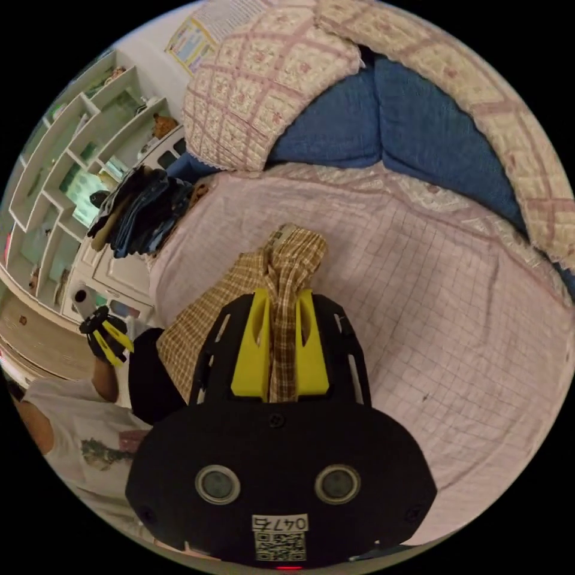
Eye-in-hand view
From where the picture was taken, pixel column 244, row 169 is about 570 millimetres away.
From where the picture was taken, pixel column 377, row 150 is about 316 millimetres away.
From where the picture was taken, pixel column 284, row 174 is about 468 millimetres away.
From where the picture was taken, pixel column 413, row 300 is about 211 millimetres away.
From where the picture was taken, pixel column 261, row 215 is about 413 millimetres away.
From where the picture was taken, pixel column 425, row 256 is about 221 millimetres away.
